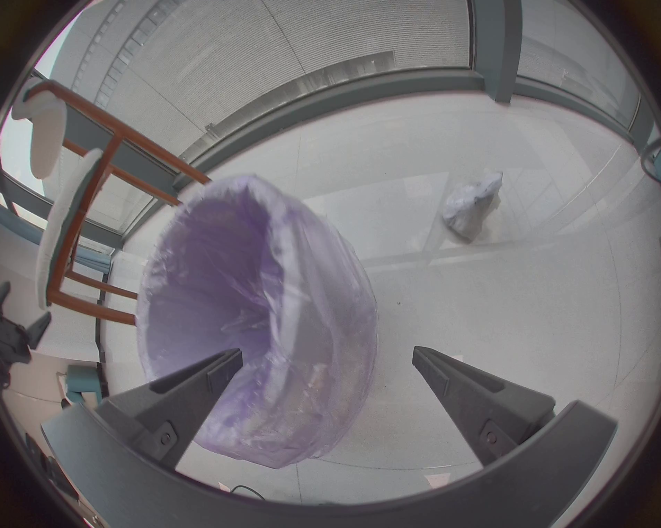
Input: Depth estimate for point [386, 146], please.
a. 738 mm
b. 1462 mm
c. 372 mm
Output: c
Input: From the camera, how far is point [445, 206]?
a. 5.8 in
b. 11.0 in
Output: b
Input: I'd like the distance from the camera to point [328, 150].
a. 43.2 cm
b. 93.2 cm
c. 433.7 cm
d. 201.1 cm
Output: a
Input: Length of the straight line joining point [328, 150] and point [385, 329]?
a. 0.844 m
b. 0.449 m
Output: b
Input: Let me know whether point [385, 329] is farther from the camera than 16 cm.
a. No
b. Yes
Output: b
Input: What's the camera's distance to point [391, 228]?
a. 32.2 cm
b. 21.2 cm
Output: a
